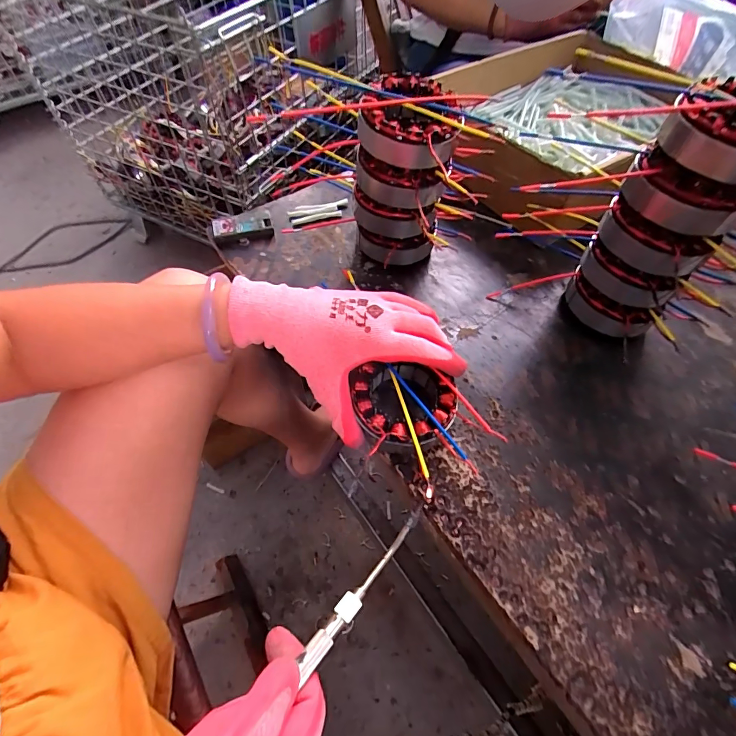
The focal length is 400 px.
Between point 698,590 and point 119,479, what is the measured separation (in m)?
0.453

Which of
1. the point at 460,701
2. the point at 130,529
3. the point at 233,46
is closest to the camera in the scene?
the point at 130,529

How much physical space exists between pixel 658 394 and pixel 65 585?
1.728ft

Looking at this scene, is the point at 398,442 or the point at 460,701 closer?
the point at 398,442

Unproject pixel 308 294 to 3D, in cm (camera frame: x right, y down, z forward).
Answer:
(-4.6, -5.7, 30.9)

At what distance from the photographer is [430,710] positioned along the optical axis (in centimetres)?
66.4

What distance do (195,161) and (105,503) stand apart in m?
0.923

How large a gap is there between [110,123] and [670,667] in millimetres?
1405

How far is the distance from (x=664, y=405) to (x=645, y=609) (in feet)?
0.576

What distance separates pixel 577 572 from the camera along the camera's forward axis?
28.6cm

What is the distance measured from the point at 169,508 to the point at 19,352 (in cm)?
18.4

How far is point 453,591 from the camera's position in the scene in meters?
0.764

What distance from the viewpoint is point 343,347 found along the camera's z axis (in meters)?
0.290

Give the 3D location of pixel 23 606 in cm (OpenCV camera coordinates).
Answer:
(-24.2, 16.8, 28.0)

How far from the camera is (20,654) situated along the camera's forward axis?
0.846ft

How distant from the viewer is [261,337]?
0.980ft

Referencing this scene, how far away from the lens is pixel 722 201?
0.909 feet

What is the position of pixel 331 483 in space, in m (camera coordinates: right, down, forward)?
(-0.079, 0.249, 0.862)

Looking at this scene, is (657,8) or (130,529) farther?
(657,8)

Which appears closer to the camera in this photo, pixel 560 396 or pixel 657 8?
pixel 560 396

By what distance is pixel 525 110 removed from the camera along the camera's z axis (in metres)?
0.556

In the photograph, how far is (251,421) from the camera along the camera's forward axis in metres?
0.519

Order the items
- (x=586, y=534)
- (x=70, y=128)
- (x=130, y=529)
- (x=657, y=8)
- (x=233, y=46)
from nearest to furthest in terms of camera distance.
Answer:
(x=586, y=534), (x=130, y=529), (x=657, y=8), (x=233, y=46), (x=70, y=128)
